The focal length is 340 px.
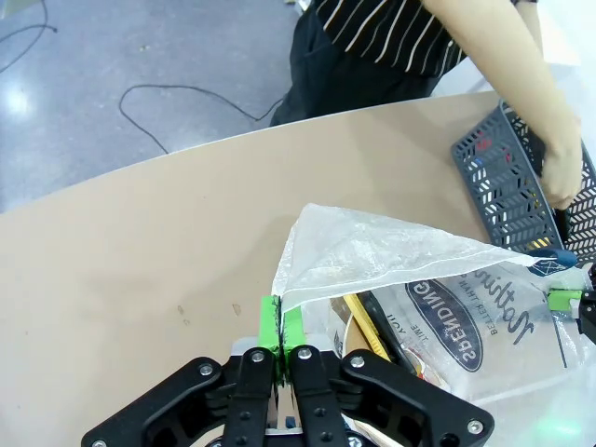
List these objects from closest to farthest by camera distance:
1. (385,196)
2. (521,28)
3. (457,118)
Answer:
(521,28) < (385,196) < (457,118)

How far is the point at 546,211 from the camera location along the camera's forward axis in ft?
0.916

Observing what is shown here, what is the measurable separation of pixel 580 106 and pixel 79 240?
1.538 metres

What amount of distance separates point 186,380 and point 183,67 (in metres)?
1.610

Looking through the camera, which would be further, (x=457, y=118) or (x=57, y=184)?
(x=57, y=184)

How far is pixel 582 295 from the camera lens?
0.212m

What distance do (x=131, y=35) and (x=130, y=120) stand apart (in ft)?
1.763

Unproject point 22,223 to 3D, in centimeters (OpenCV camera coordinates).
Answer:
(-32.4, -2.0, 29.0)

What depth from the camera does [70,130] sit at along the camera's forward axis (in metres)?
1.174

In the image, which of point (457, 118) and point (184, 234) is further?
point (457, 118)

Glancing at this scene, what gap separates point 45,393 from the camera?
26.1 centimetres

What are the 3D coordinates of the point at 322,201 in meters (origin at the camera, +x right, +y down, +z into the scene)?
(0.021, -0.046, 0.395)

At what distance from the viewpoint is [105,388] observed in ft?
0.937

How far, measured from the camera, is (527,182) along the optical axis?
28.8 cm

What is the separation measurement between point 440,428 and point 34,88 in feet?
6.248

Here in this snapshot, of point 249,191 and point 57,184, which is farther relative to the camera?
point 57,184

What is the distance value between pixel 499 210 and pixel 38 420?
0.579 meters

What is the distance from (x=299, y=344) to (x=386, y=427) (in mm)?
44

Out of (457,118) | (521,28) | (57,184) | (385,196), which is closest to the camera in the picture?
(521,28)

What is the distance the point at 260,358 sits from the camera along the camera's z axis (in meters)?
0.108

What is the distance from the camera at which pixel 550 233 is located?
283 mm

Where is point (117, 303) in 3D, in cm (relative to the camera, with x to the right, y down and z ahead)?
(-19.5, 6.5, 31.0)

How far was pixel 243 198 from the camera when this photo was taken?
370 millimetres
